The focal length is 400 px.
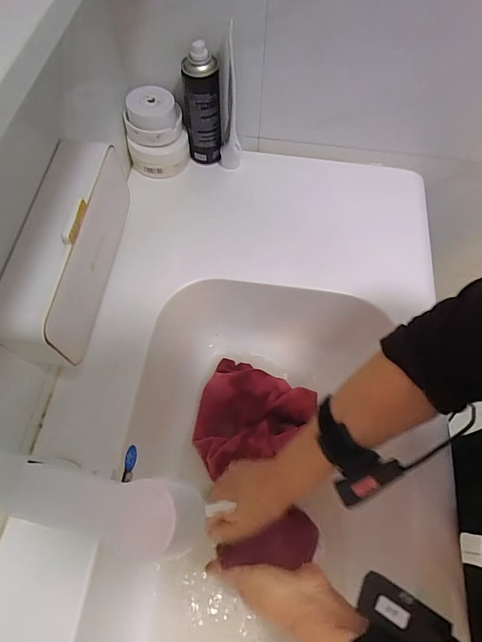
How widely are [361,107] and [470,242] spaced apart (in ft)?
1.004

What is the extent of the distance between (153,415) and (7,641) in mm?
272

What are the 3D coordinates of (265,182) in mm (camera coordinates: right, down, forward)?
(41, -235, 673)

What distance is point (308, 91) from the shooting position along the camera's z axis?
0.620 metres

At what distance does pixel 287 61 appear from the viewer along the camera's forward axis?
59.1cm

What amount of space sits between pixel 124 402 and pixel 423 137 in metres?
0.630

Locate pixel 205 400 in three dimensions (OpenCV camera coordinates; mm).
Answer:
(-53, 119, 592)

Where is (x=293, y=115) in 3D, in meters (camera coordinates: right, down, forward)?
(0.085, -0.335, 0.647)

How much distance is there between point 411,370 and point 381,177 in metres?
0.442

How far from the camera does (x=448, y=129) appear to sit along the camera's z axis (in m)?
0.649

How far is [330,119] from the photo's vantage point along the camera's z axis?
2.130 ft

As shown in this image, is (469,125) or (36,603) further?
(469,125)

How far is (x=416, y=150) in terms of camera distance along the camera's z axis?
0.666 metres

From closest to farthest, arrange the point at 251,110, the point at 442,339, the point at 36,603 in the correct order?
the point at 442,339, the point at 36,603, the point at 251,110

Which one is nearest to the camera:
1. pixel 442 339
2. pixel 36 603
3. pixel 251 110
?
pixel 442 339

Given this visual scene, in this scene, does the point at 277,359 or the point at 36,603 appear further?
the point at 277,359

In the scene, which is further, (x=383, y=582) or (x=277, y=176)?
(x=277, y=176)

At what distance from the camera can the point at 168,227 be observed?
63.5cm

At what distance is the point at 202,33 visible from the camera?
1.722 feet

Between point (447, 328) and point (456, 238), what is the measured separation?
1.515 feet

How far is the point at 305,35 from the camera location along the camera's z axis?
21.90 inches

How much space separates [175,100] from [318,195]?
0.898ft

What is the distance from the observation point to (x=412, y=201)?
677mm
